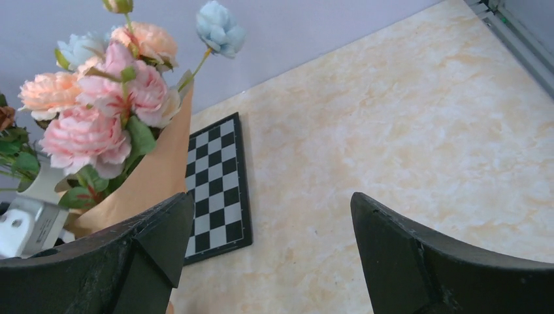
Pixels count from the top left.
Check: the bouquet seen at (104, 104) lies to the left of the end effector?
yes
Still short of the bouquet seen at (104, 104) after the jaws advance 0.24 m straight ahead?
no
